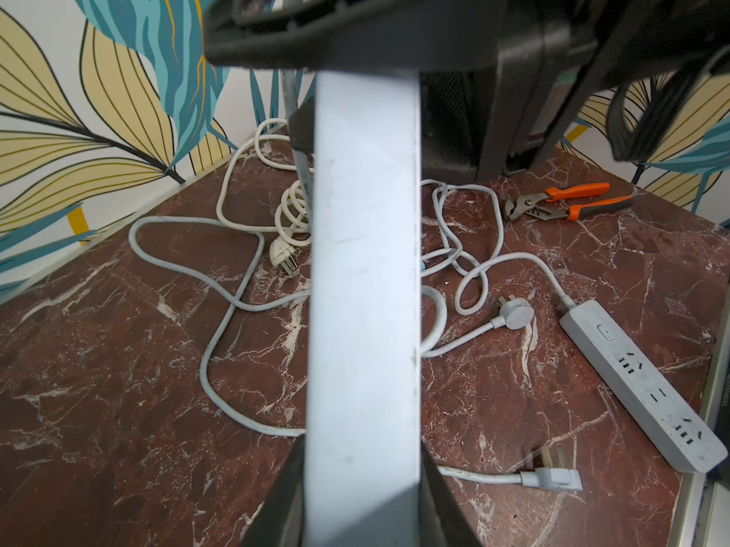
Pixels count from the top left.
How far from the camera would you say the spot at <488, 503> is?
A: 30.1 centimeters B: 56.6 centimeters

A

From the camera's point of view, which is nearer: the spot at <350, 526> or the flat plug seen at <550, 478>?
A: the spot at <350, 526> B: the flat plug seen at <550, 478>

A

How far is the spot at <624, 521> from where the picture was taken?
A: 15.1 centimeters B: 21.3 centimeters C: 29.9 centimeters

C

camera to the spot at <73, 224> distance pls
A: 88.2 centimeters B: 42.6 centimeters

B

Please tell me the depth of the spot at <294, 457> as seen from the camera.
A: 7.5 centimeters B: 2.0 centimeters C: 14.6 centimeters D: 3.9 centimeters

A

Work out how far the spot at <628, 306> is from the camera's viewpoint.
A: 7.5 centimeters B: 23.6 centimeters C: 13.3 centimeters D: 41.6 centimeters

D

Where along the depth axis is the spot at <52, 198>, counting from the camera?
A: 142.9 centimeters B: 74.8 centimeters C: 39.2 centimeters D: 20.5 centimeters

C

